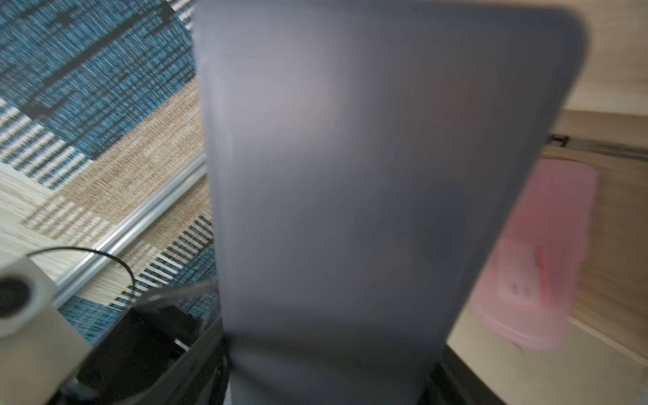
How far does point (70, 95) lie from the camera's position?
34.1cm

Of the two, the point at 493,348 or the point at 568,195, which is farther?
the point at 493,348

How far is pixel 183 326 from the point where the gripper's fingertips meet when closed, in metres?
0.149

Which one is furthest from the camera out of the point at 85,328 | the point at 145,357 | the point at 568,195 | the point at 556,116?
the point at 85,328

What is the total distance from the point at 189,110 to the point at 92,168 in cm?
18.0

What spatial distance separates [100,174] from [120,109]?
11.2cm

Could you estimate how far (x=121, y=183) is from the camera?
1.349 ft

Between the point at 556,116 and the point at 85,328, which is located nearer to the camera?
the point at 556,116

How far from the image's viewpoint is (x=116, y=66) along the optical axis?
35.8 centimetres

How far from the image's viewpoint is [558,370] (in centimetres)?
34.2

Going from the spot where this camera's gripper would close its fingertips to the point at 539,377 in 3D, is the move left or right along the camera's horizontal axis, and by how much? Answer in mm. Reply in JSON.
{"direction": "right", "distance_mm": 335}

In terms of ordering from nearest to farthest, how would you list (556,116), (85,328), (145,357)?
(556,116)
(145,357)
(85,328)

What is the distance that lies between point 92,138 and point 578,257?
66.5 cm

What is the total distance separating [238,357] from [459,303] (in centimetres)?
8.1

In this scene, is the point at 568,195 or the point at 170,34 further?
the point at 170,34

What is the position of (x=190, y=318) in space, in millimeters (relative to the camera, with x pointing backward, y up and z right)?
(-188, -91, -107)

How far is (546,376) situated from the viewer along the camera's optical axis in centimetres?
34.5

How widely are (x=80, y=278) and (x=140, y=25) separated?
419 mm

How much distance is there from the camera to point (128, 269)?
458mm

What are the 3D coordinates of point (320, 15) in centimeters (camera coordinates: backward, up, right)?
(-4.8, 3.6, 0.0)

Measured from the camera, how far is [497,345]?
1.278ft

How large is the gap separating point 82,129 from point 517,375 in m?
0.779

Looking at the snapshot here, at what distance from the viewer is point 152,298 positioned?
0.564 feet

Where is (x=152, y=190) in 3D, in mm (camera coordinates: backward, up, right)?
(-443, 18, -327)

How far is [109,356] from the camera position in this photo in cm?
13.8

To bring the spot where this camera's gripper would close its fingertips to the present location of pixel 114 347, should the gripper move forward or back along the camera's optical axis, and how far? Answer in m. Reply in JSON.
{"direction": "forward", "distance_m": 0.047}

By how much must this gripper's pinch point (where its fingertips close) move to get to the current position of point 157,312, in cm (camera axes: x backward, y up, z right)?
(-7.7, -2.8, -12.4)
